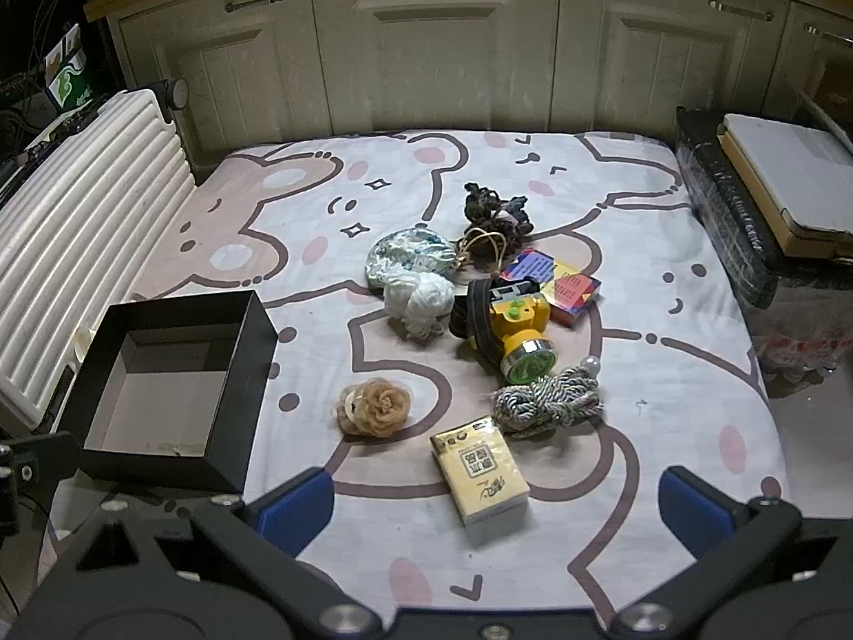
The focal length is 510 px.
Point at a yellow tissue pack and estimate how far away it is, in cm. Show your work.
Location: (483, 477)
Endpoints: (460, 425), (499, 512)
Apparent span = √((499 - 460)² + (512 - 425)²) = 95 px
Physical span ≈ 7.5 cm
Distance = focal length · physical span / apparent span = 510 · 7.5 / 95 = 40.3 cm
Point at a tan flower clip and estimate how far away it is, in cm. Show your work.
Location: (376, 408)
Endpoints: (370, 437), (376, 378)
Apparent span = √((376 - 370)² + (437 - 378)²) = 59 px
Physical span ≈ 5.0 cm
Distance = focal length · physical span / apparent span = 510 · 5.0 / 59 = 43.2 cm
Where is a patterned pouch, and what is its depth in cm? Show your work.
Location: (407, 253)
Endpoints: (365, 263), (455, 246)
Apparent span = √((455 - 365)² + (263 - 246)²) = 92 px
Physical span ≈ 9.7 cm
Distance = focal length · physical span / apparent span = 510 · 9.7 / 92 = 53.8 cm
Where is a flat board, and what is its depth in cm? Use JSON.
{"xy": [814, 212], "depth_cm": 45.9}
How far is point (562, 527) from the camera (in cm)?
38.1
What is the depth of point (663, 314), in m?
0.522
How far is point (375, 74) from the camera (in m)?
0.680
